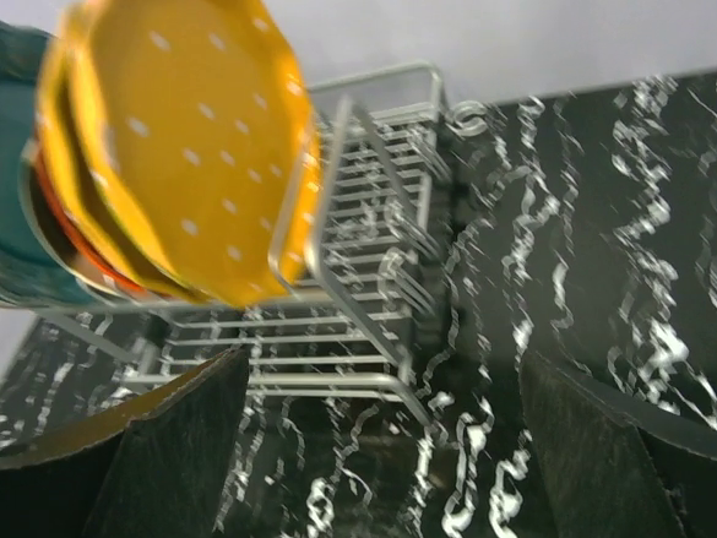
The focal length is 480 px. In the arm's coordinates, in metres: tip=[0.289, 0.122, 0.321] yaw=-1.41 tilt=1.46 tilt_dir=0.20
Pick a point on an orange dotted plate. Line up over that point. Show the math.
Orange dotted plate: pixel (190, 98)
Spot straight below the gripper: (509, 517)
Offset right in the picture ~ -0.113 m
Offset up in the picture ~ 0.178 m
Picture right, in the arm's axes = (cos(yaw), sin(yaw)) = (cos(-1.41), sin(-1.41)) = (0.160, -0.987)
Picture up, in the arm's axes = (-sin(yaw), cos(yaw)) = (0.987, 0.160)
Move = offset right * picture right + offset up * picture up = -0.113 * (0.160, -0.987) + 0.178 * (0.987, 0.160) = (0.158, 0.140) m
Goal = tip + move = (0.289, 0.122) + (0.158, 0.140) = (0.447, 0.262) m
Distance to move = sqrt(0.158**2 + 0.140**2) = 0.211 m
Lined up before moving (within 0.02 m)? 0.211 >= 0.02, so no
